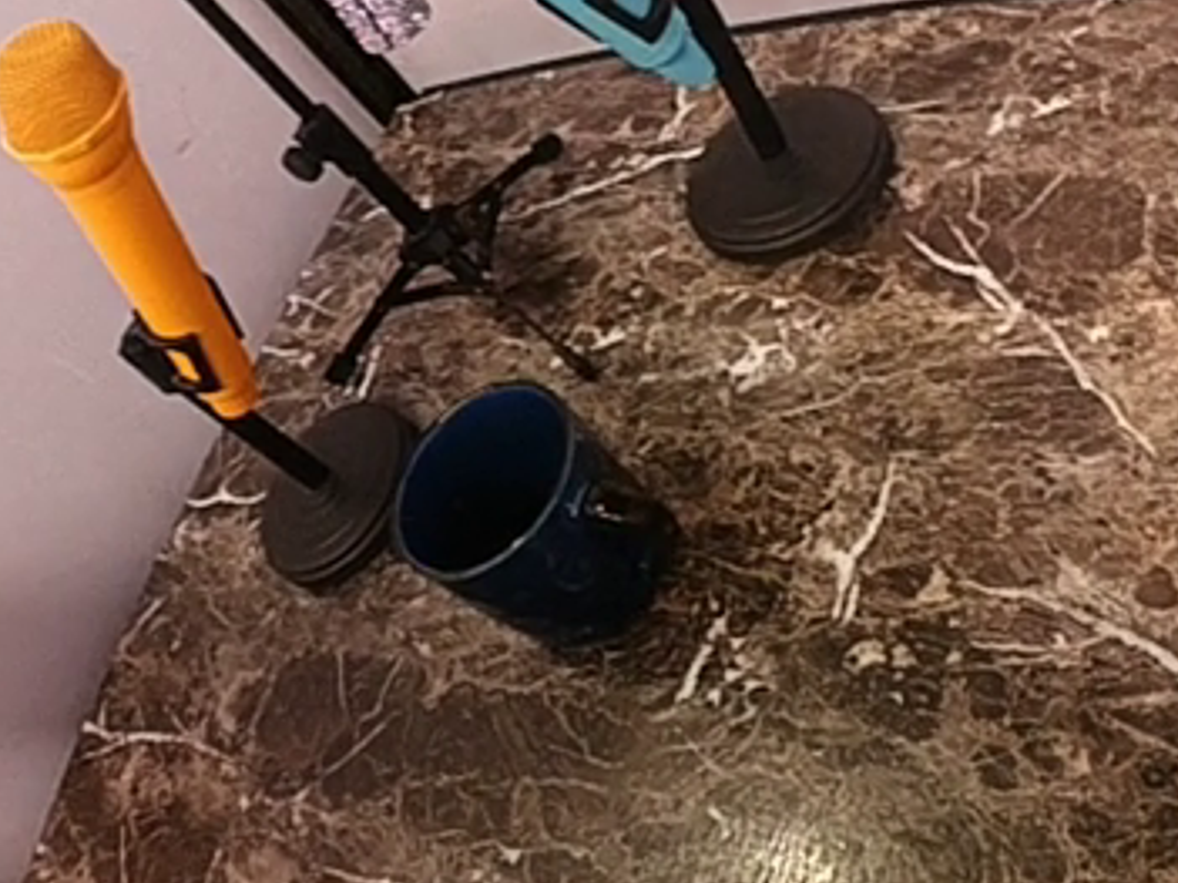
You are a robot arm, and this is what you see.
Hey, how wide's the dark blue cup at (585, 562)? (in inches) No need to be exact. 3 in wide.
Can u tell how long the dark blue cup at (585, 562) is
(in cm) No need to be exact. About 12 cm.
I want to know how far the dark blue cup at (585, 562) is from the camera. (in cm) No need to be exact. I'd say 44 cm.
